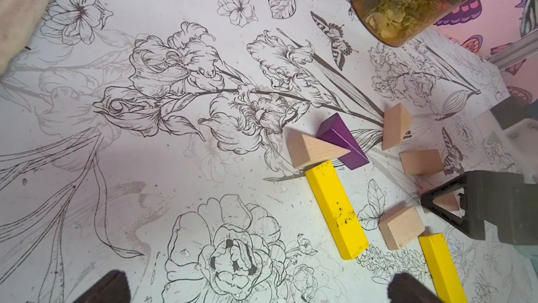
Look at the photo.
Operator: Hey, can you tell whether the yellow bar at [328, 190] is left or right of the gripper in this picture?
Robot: right
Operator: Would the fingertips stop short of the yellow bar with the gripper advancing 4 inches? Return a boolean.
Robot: true
